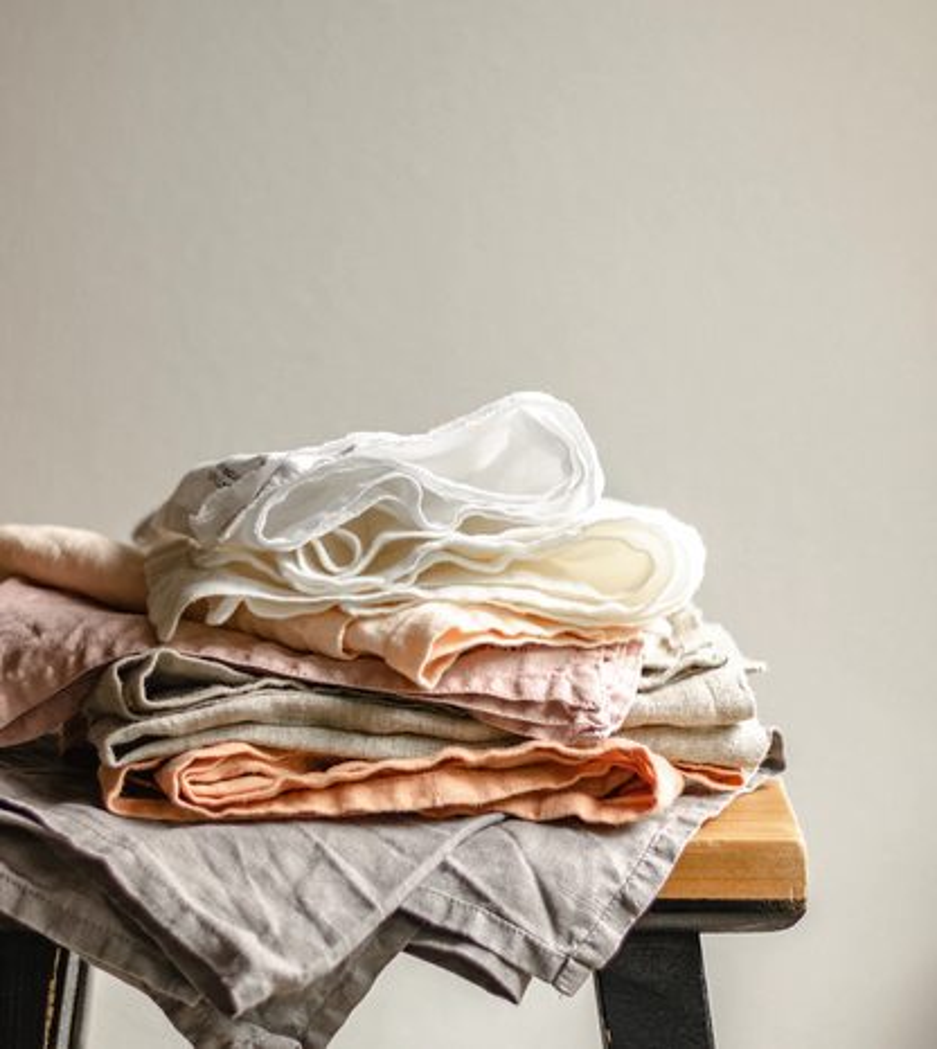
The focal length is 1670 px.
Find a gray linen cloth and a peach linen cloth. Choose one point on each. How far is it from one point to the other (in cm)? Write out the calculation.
Gray linen cloth: at (384, 723), depth ≈ 64.3 cm
Peach linen cloth: at (411, 782), depth ≈ 63.7 cm
Difference in the image plane ≈ 2.4 cm
Depth difference = 64.3 − 63.7 = 0.6 cm
Straight-line distance = √(difference in the image plane² + depth difference²) = √(2.4² + 0.6²) = 2.5 cm
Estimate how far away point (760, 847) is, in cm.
61.4
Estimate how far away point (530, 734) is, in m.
0.64
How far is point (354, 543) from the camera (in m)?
0.67
